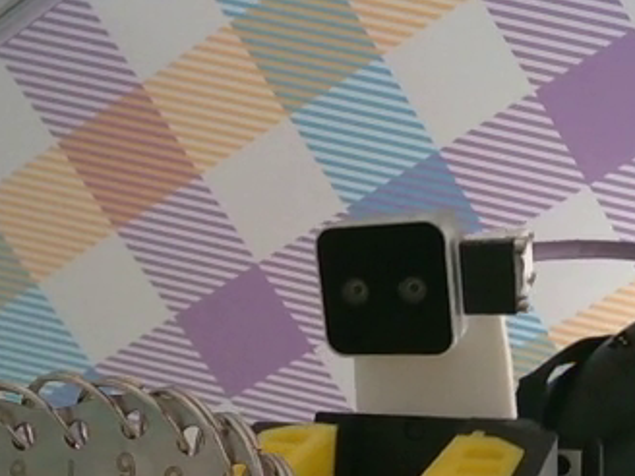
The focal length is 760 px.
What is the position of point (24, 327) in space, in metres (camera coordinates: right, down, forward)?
(-0.259, 0.080, 0.666)

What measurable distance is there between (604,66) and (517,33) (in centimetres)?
7.3

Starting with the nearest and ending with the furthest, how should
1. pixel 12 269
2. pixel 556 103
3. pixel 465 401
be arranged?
pixel 465 401 → pixel 556 103 → pixel 12 269

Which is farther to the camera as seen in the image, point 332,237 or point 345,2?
point 345,2

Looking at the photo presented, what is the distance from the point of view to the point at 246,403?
0.66 meters

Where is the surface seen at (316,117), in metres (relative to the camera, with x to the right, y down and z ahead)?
(-0.001, -0.097, 0.623)

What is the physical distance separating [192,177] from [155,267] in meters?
0.09

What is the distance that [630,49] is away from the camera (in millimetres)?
595

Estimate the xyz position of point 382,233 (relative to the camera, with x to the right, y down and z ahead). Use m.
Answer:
(0.019, -0.001, 0.225)

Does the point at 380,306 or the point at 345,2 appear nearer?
the point at 380,306

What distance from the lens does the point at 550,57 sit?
602mm

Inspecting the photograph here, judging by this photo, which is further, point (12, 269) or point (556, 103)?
point (12, 269)

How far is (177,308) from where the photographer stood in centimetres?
65.4

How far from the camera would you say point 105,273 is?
25.78 inches

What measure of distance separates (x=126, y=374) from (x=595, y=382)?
47.6cm

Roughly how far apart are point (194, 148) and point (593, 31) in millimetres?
329

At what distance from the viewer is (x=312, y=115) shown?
623 mm

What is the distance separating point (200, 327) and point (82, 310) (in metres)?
0.10

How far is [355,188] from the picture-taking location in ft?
2.06

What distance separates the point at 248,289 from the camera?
64.7 cm

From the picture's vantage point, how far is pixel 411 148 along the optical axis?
0.62 metres

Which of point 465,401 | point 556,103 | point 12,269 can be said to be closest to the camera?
point 465,401

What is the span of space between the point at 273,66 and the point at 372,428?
446 millimetres
